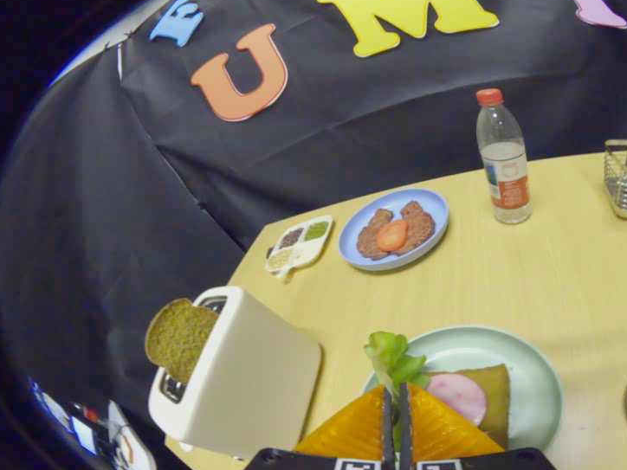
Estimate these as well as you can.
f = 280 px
Find the distance between the spot at (379, 183) and the camera. (Unit: cm)
Answer:
75.0
Please compute the straight-line distance between the spot at (379, 183) and the spot at (193, 226). (Unit: cm)
Answer:
67.7
Range to the spot at (262, 73)? (Unit: cm)
Answer:
64.6
Which one is less deep in the scene, the spot at (399, 330) or the spot at (455, 393)?
Answer:
spot at (455, 393)
How far does the camera sit from the spot at (422, 286)? (Unit: cm)
Answer:
35.8
Depth-wise, the spot at (193, 226) or the spot at (242, 379): which comes first?
Answer:
spot at (242, 379)
If you stretched a string from the spot at (399, 330) straight to the spot at (262, 73), how long would it be? (Unit: cm)
Answer:
78.7
